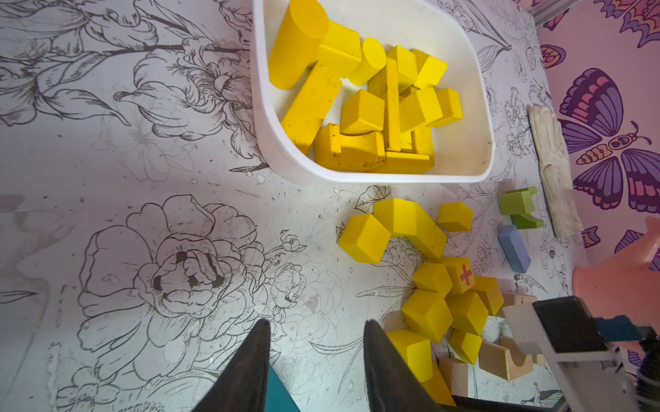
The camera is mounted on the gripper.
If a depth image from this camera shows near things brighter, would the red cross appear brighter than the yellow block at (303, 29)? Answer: no
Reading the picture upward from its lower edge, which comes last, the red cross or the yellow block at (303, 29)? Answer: the yellow block
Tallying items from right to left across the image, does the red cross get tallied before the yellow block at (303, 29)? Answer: yes
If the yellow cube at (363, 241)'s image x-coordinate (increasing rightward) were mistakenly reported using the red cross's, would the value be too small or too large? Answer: too large
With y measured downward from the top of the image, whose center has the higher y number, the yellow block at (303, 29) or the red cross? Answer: the red cross
